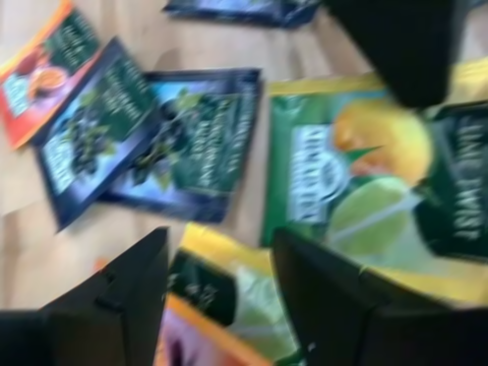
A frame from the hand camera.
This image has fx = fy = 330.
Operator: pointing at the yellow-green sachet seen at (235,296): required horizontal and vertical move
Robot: right by 0.003 m and down by 0.019 m
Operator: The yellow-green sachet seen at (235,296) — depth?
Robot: 0.110 m
